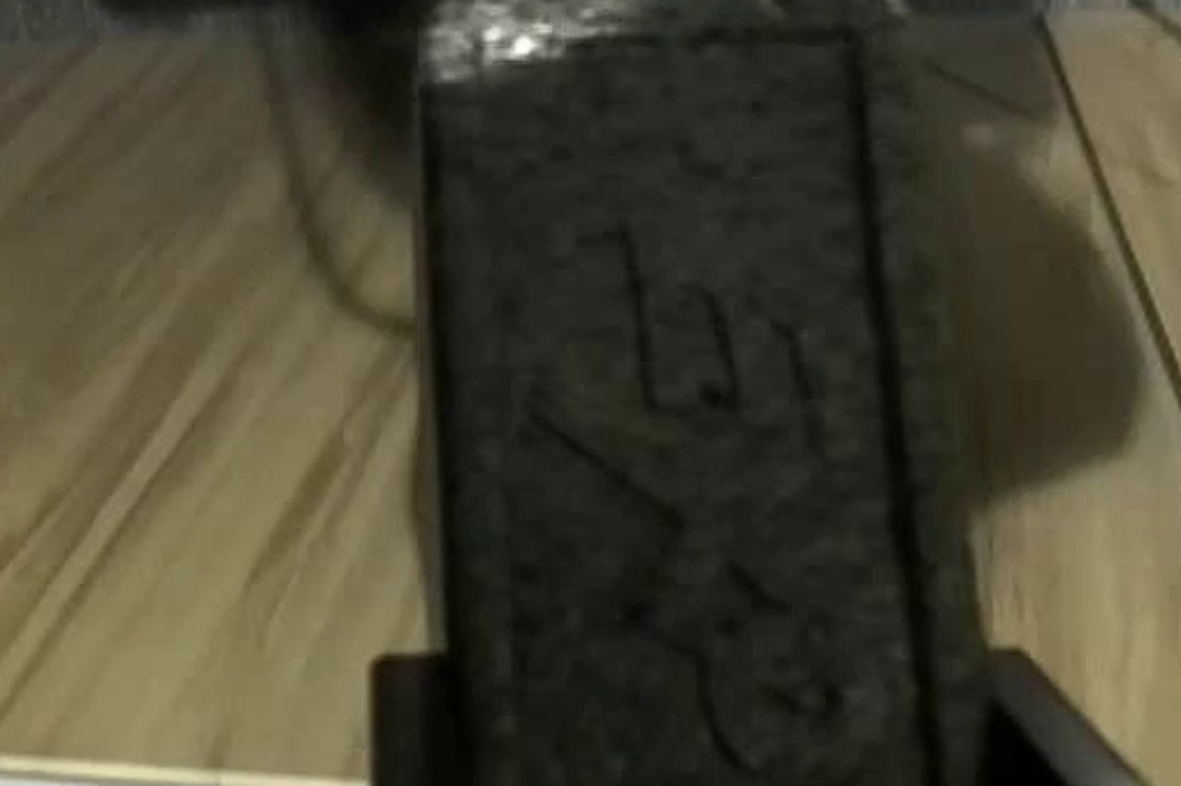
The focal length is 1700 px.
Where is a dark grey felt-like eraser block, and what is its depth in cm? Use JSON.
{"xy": [690, 348], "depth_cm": 15.3}
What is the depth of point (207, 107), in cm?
117.1
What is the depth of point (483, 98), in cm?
16.0
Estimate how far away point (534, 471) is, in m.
0.150
